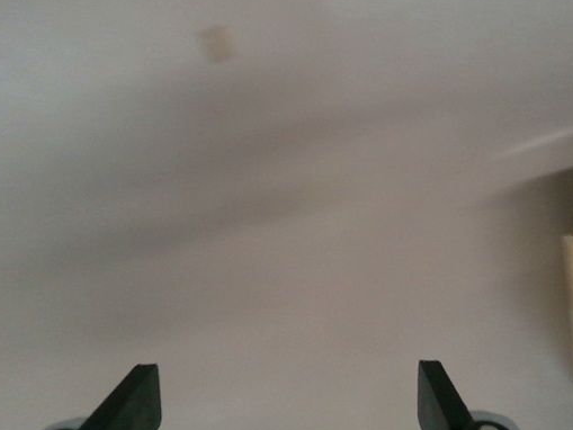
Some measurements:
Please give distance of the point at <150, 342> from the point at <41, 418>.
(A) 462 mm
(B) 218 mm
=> B
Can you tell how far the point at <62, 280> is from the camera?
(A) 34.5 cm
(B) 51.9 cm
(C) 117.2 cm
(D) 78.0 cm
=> B
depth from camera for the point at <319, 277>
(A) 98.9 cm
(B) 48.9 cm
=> B
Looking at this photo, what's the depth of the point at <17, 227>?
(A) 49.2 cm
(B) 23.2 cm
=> A
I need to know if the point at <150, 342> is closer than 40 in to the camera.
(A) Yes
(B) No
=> A
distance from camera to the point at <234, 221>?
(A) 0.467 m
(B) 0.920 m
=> A
